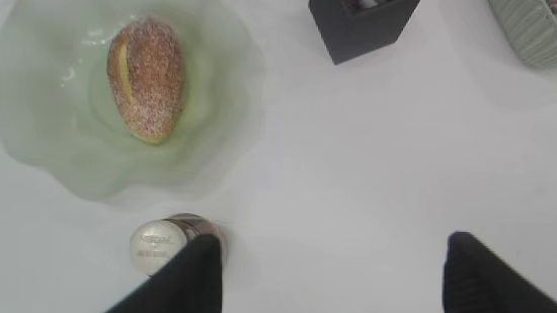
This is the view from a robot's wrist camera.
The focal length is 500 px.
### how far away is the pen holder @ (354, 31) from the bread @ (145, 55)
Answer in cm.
18.0 centimeters

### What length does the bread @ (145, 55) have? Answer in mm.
109 millimeters

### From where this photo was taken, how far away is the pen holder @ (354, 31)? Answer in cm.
44.0 centimeters

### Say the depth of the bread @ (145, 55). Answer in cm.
42.3 centimeters

